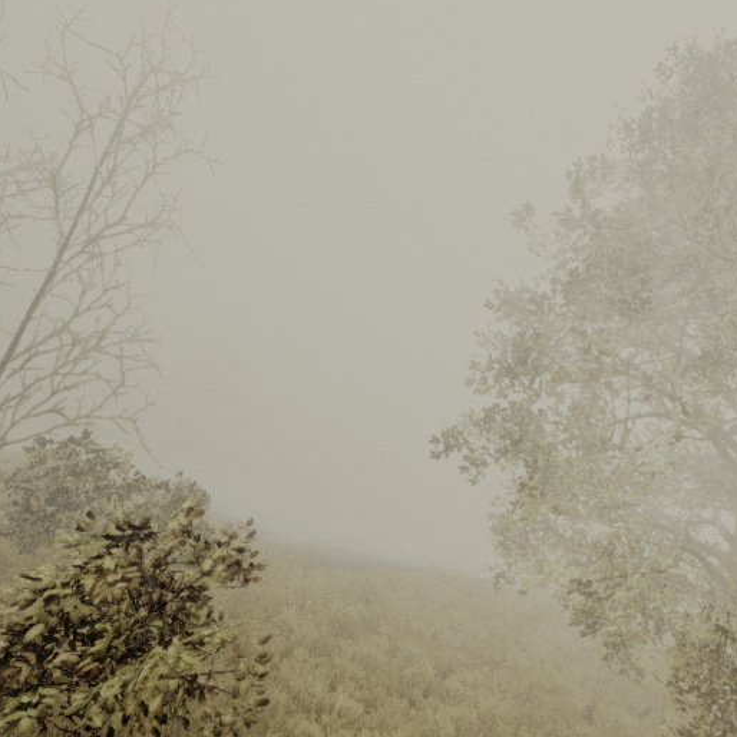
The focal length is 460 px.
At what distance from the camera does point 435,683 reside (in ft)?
26.4

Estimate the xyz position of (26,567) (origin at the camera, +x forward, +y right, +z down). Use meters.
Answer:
(9.27, -6.66, 3.93)

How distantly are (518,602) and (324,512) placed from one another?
69.9 feet

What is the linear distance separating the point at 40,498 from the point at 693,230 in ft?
45.6

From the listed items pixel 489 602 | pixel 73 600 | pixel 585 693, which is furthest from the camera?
pixel 489 602

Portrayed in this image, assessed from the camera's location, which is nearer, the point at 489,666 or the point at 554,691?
the point at 554,691

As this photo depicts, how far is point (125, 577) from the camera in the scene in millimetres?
3809

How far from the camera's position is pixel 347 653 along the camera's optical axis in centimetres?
824

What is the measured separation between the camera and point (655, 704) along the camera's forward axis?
898cm

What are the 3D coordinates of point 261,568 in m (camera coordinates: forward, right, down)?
(4.69, -1.08, 2.07)

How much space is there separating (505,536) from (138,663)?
35.1 ft

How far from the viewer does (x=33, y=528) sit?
425 inches

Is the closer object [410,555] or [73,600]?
[73,600]

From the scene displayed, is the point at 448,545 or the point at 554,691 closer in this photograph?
the point at 554,691

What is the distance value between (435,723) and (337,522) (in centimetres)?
2473

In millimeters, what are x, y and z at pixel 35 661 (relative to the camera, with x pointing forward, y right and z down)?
(3757, -2667, 2375)

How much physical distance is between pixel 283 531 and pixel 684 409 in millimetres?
18616

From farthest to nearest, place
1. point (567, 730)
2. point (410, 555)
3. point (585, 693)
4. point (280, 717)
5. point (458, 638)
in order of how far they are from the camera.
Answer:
point (410, 555) → point (458, 638) → point (585, 693) → point (567, 730) → point (280, 717)

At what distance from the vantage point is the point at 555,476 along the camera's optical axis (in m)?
7.75

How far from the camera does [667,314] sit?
34.2 feet

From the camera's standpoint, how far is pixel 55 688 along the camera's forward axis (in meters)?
3.52

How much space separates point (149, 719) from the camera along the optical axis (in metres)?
3.11
